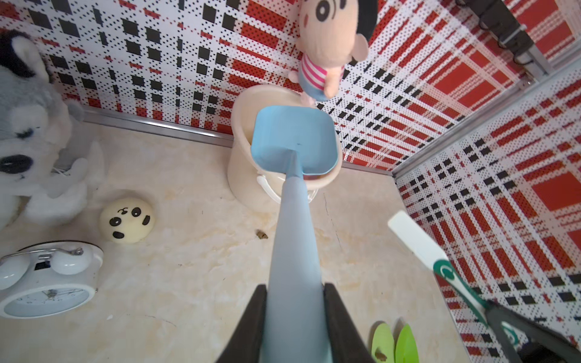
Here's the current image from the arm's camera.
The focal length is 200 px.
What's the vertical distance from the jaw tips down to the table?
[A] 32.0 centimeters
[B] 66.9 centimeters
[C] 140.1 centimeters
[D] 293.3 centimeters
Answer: [A]
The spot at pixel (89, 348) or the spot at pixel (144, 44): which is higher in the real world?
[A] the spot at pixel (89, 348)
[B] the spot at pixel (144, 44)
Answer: [B]
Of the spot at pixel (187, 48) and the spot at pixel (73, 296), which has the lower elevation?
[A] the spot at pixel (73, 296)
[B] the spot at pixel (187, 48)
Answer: [A]
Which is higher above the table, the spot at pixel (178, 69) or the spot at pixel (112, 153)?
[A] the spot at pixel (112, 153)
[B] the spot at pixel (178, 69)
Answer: [B]
